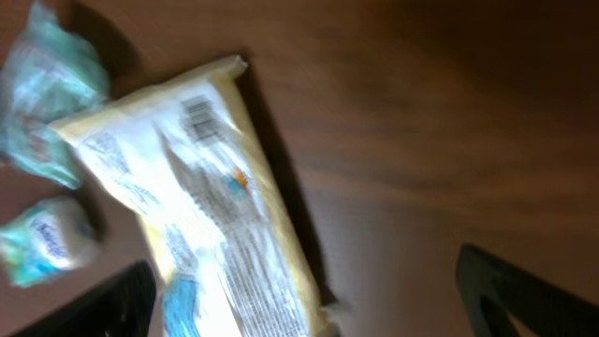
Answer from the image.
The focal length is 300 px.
From end to end, how long is the barcode at column 202, row 124 in centimeters?
2.5 cm
please estimate depth for the barcode at column 202, row 124
Use centimeters.
18.7 cm
